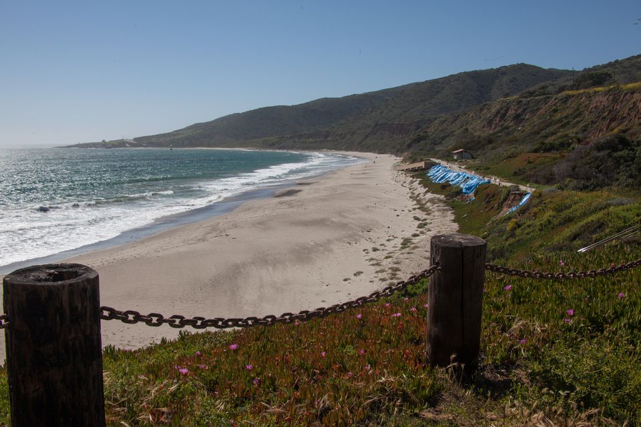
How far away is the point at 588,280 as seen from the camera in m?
5.14

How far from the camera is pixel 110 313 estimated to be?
109 inches

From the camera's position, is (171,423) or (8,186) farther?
(8,186)

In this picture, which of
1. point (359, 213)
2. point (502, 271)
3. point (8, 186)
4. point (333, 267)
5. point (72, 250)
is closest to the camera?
point (502, 271)

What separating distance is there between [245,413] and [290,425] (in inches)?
15.4

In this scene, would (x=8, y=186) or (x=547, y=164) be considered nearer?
(x=547, y=164)

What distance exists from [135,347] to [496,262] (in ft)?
26.0

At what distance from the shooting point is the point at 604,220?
10500 millimetres

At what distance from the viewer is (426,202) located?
88.4 ft

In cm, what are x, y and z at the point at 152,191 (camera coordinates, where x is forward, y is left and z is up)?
(3984, 1498, 194)

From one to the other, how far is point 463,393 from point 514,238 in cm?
1134

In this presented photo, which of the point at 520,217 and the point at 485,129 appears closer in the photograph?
the point at 520,217

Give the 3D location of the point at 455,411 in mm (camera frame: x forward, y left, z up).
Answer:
(3012, -907, -1340)

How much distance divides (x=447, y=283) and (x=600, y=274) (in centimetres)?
244

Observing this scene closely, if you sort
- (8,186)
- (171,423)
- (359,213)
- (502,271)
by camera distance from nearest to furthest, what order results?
1. (171,423)
2. (502,271)
3. (359,213)
4. (8,186)

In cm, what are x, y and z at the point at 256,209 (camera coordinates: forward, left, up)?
(2772, 400, 27)

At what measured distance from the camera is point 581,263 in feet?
19.7

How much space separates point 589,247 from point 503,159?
2799 centimetres

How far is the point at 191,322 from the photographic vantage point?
315 centimetres

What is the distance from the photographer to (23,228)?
75.7 feet

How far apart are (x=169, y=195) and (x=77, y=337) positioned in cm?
3670

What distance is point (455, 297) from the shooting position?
129 inches

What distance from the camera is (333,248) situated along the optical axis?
1725 centimetres
